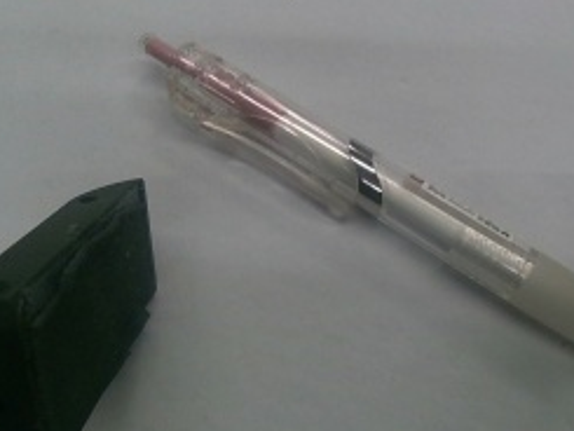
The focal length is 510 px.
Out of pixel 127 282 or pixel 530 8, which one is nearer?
pixel 127 282

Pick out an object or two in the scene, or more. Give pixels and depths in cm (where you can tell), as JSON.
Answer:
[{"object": "clear plastic pen", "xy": [394, 204]}, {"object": "white table", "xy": [535, 19], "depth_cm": 13.4}]

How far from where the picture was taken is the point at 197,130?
11.7 centimetres

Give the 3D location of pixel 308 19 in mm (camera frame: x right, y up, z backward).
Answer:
(6, 52, -133)

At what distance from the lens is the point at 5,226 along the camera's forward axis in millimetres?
108

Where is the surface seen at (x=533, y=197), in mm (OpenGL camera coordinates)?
(56, 4, -112)

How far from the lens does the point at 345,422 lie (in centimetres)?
9.2

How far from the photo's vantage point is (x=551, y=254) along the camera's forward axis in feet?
0.35

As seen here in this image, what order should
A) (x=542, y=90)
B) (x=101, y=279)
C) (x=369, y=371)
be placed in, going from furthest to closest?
(x=542, y=90) > (x=369, y=371) > (x=101, y=279)

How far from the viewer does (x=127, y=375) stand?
0.10 metres

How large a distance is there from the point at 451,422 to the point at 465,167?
2.17 inches

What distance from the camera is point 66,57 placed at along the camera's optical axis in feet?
0.41

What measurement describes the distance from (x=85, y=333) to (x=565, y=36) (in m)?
0.14

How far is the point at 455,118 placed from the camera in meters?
0.12

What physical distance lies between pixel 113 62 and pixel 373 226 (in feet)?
0.24

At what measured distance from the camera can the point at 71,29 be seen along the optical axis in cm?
13.0

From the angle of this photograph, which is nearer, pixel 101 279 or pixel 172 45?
pixel 101 279
